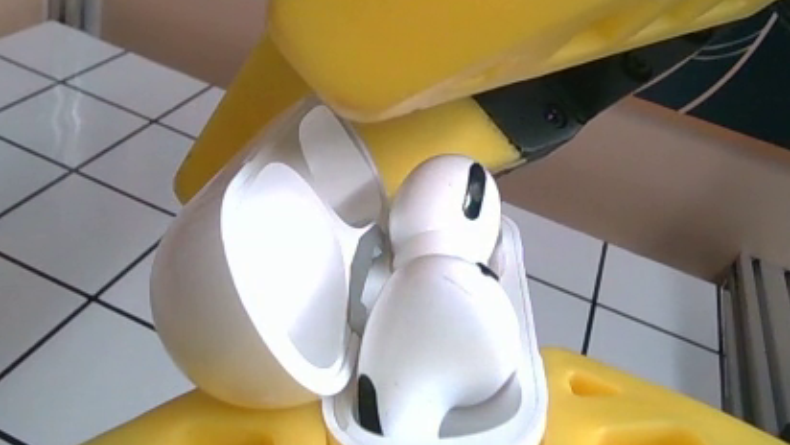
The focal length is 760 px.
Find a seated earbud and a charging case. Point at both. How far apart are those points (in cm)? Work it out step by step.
Seated earbud: at (441, 338), depth: about 6.9 cm
Charging case: at (271, 263), depth: about 6.8 cm
Offset across the image: about 1.7 cm
Depth offset = 6.9 - 6.8 = 0.1 cm
Straight-line distance = sqrt(offset across the image^2 + depth offset^2) = sqrt(1.7^2 + 0.1^2) = 1.7 cm
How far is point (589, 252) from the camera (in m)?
0.646
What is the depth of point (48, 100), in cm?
65.0
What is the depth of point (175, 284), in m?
0.066
